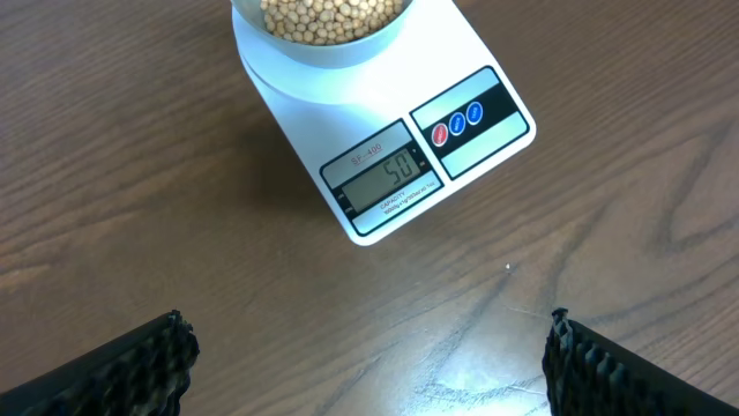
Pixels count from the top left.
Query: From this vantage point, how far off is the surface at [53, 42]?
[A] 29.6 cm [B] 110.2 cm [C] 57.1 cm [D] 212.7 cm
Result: [A]
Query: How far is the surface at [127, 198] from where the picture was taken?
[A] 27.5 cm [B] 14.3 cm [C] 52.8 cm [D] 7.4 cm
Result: [A]
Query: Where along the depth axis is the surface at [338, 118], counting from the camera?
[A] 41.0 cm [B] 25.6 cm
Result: [B]
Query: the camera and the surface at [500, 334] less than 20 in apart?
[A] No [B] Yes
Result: [B]
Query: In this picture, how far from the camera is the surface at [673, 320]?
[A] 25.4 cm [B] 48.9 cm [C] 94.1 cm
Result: [A]
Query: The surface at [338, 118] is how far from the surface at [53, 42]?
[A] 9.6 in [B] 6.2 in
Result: [A]
